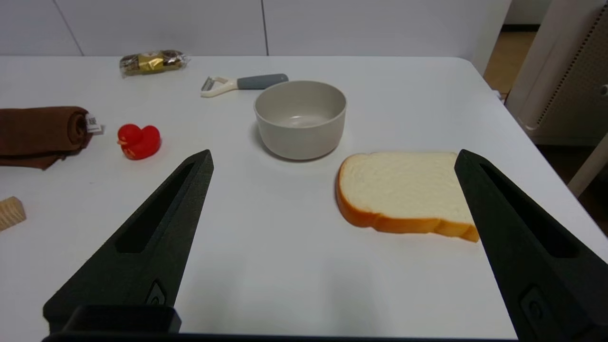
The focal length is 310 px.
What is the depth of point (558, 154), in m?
1.555
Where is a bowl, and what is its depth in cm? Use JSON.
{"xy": [300, 118], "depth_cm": 44.1}
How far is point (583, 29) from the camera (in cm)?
116.7
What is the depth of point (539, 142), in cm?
151.2
